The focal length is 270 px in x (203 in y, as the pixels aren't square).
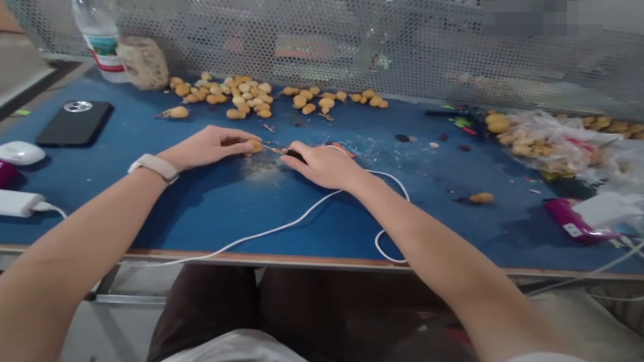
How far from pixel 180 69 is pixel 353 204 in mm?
590

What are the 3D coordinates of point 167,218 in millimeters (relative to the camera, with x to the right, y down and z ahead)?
(-218, 69, 356)

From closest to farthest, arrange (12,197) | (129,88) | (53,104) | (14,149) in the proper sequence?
1. (12,197)
2. (14,149)
3. (53,104)
4. (129,88)

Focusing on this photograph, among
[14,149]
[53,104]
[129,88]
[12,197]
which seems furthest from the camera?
[129,88]

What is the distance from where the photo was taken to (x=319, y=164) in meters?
0.42

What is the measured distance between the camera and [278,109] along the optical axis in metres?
0.61

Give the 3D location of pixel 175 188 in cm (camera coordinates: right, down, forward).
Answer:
(-22.6, 1.6, 39.3)

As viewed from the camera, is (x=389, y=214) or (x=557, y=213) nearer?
(x=389, y=214)

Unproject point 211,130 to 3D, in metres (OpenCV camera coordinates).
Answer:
(-0.175, -0.106, 0.414)

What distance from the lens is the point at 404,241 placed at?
381mm

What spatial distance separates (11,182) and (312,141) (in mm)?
494

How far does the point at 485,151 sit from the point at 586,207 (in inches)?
8.82

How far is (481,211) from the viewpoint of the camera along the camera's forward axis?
0.52 m

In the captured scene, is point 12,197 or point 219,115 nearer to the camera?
point 12,197

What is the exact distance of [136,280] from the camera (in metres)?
0.99

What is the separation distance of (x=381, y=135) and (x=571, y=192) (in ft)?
1.30

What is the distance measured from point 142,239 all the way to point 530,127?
2.738 feet

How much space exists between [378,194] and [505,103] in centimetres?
77.7

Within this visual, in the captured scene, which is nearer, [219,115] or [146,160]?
[146,160]

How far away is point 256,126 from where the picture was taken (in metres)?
0.55

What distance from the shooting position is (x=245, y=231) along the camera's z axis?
365 millimetres

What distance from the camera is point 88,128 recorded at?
0.44 metres

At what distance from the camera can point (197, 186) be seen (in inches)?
15.98
